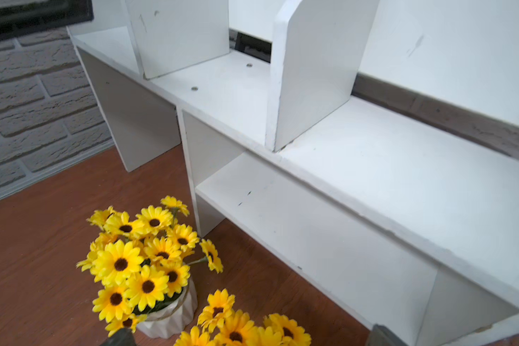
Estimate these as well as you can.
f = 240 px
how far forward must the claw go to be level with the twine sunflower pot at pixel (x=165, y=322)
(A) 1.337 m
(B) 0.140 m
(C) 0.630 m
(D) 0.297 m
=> B
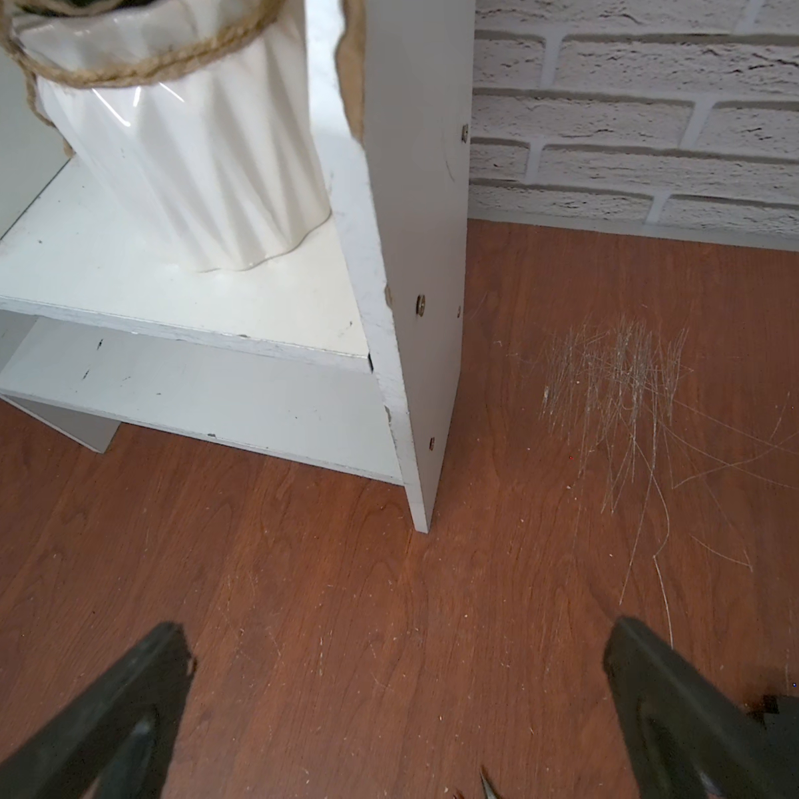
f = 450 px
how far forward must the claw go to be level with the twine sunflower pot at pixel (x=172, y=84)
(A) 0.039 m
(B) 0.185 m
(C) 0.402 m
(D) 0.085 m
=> D
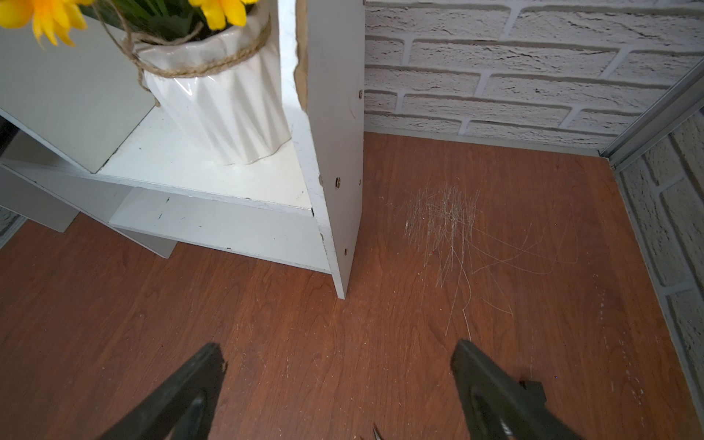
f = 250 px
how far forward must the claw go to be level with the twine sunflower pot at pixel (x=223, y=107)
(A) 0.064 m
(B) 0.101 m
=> B
